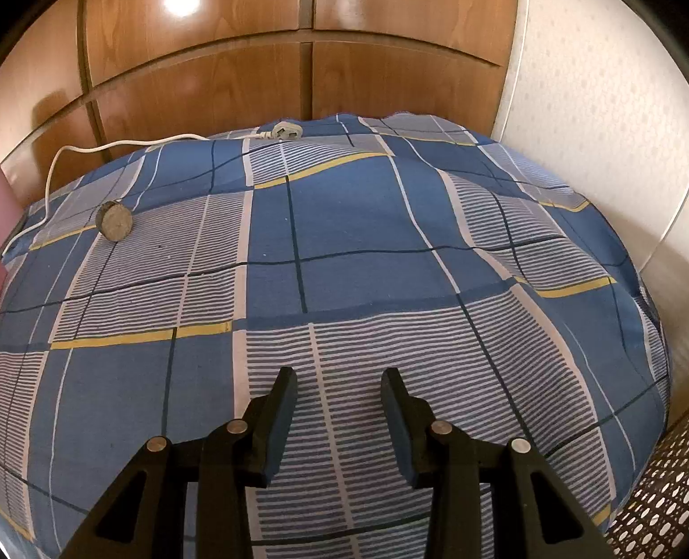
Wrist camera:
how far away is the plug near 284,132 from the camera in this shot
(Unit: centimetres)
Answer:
About 30.5 cm from the camera.
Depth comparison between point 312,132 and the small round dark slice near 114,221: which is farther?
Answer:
That's point 312,132.
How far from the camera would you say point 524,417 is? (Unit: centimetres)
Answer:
Maybe 10.5 cm.
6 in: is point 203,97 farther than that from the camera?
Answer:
Yes
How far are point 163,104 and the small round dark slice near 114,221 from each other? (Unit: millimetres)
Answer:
Looks like 287 mm.
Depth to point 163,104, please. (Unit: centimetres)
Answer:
Close to 31.1 cm.
